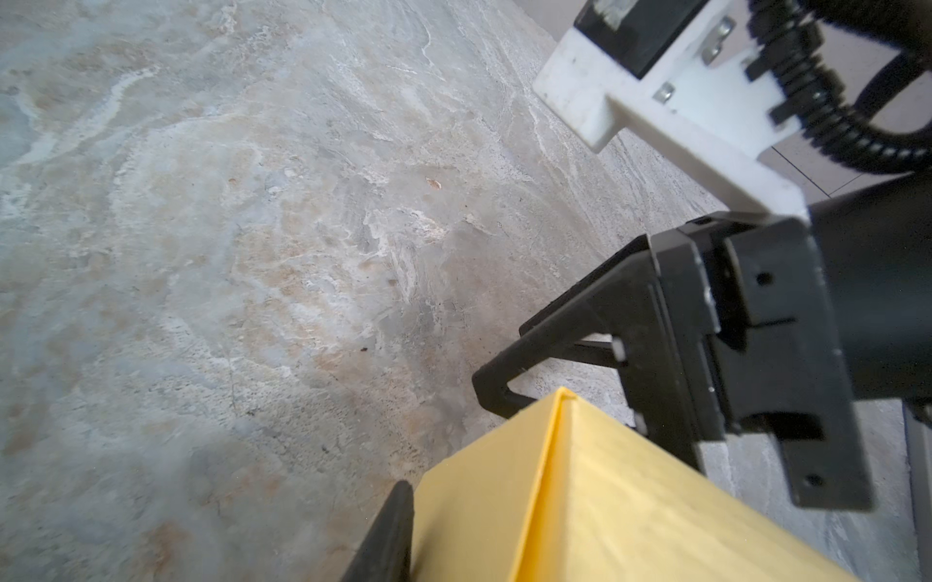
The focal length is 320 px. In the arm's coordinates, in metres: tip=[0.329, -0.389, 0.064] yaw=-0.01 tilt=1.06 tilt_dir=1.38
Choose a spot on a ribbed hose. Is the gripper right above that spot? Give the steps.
Ribbed hose: at (794, 43)
Going straight down, the gripper lands at: (406, 508)
Offset right in the picture ≈ 0.071 m
Offset up in the picture ≈ 0.099 m
Picture right, in the arm's axes = (cos(yaw), sin(yaw)) = (cos(-0.01), sin(-0.01)) = (1.000, -0.010)
Picture up, in the arm's axes = (-sin(yaw), cos(yaw)) = (0.010, 1.000)
Move = offset right × picture right + offset up × picture up = 0.071 × (1.000, -0.010) + 0.099 × (0.010, 1.000) = (0.072, 0.098) m
Target = tip + move = (0.329, -0.389) + (0.072, 0.098) = (0.401, -0.291) m
Length of the move = √(0.072² + 0.098²) = 0.122 m
Lined up (within 0.02 m)? 0.122 ≥ 0.02, so no
